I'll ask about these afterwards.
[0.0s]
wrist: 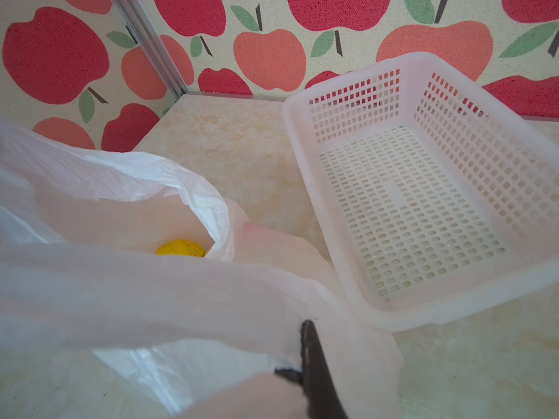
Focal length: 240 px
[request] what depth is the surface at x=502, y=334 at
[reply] 24.7 cm.
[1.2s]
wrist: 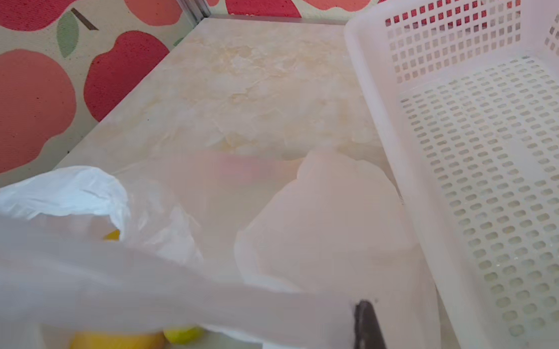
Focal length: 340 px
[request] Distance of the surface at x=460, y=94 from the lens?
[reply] 35.9 cm.
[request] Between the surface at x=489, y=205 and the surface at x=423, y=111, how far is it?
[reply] 13.1 cm.
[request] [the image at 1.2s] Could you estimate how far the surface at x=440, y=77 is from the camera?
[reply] 37.7 cm.
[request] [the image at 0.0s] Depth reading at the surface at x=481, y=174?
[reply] 30.9 cm.
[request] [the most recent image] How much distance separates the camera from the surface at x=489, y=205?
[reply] 28.4 cm.
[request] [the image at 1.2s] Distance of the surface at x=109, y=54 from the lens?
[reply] 66.5 cm.
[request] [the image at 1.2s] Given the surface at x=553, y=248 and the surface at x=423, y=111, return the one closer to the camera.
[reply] The surface at x=553, y=248.
